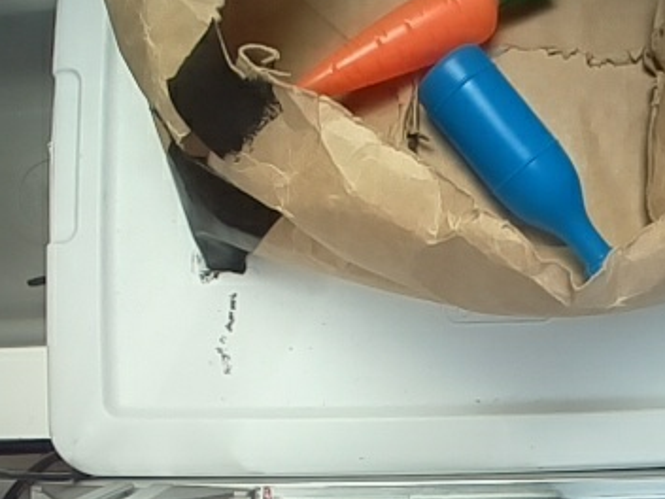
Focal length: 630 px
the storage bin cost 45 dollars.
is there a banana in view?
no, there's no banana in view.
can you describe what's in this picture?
a crumpled brown paper bag holding a toy-like carrot and a blue bottle-shaped object sits on a white plastic surface.
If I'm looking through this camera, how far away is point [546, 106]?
Approximately 27.8 centimetres.
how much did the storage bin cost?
45 dollars
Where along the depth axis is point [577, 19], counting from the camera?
Approximately 28.3 centimetres.
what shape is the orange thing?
it's a long cone that tapers to a point.
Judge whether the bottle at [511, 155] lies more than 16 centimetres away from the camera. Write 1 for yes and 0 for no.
1
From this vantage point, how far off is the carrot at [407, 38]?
Approximately 27.0 centimetres.
